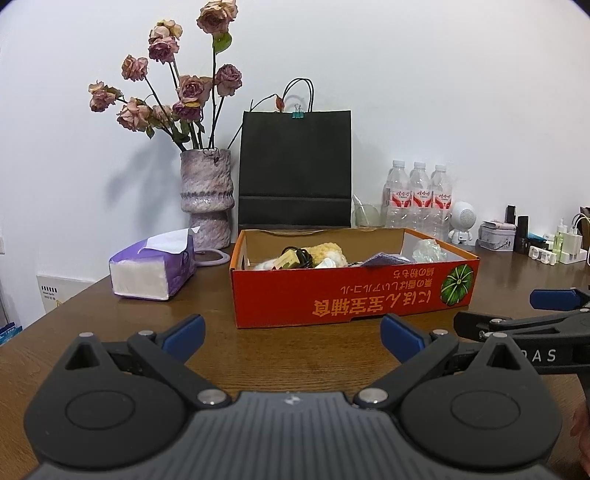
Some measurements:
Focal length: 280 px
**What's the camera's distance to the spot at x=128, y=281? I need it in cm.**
Around 34.8 centimeters.

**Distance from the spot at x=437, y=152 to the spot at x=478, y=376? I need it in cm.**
Around 77.4 centimeters.

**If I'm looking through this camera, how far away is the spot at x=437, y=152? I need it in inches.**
Around 26.4 inches.

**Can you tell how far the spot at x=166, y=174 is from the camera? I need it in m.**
Around 0.712 meters.

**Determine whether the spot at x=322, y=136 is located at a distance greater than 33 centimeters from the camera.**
Yes.

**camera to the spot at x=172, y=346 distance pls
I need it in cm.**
Around 10.2 centimeters.

